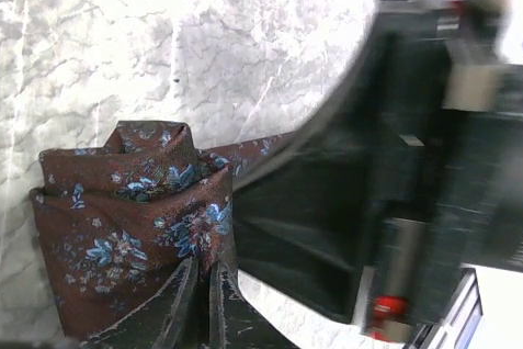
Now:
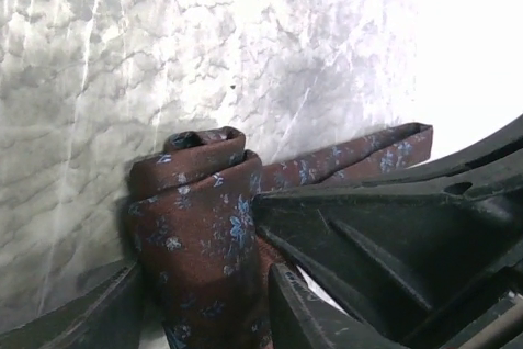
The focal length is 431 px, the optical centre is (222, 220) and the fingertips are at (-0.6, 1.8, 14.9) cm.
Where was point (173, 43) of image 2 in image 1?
[105, 49]
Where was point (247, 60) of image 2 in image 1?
[190, 57]
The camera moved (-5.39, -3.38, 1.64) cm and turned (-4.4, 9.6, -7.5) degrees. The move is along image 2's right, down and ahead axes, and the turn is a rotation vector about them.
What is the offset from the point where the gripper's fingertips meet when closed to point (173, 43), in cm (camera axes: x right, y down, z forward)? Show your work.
Same point in image 1: (105, 49)
Lens distortion: small
Corrected for the turn = (105, 49) rotated by (4.4, -9.6, 7.5) degrees = (46, -23)
Parallax in x = 46 - 173 = -127 px
Pixels from centre = 46 - 222 = -176 px
Depth = (focal length × move right - pixels from centre × move ahead) / parallax = (431 × (-5.39) - (-176) × 1.64) / (-127) = (-2323.09 - (-288.64)) / (-127) = -2034.45 / (-127) = 16.0 cm
Right of the camera = (x - centre x) × depth / focal length = (173 - 222) × 16.0 / 431 = -1.8 cm
Down from the camera = (y - centre y) × depth / focal length = (43 - 220) × 16.0 / 431 = -6.6 cm
Offset = (right, down, depth) - fingertips = (-1.8, -6.6, 16.0) - (-0.6, 1.8, 14.9) = (-1.2, -8.4, 1.1) cm
Is that point where the fingertips would close? no
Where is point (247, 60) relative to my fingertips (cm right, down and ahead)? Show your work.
Same point in image 1: (190, 57)
Lens distortion: small
Corrected for the turn = (190, 57) rotated by (4.4, -9.6, 7.5) degrees = (139, 6)
Parallax in x = 139 - 247 = -108 px
Pixels from centre = 139 - 222 = -83 px
Depth = (focal length × move right - pixels from centre × move ahead) / parallax = (431 × (-5.39) - (-83) × 1.64) / (-108) = (-2323.09 - (-136.12)) / (-108) = -2186.97 / (-108) = 20.2 cm
Right of the camera = (x - centre x) × depth / focal length = (247 - 222) × 20.2 / 431 = 1.2 cm
Down from the camera = (y - centre y) × depth / focal length = (60 - 220) × 20.2 / 431 = -7.5 cm
Offset = (right, down, depth) - fingertips = (1.2, -7.5, 20.2) - (-0.6, 1.8, 14.9) = (1.8, -9.3, 5.3) cm
Is that point where the fingertips would close? no
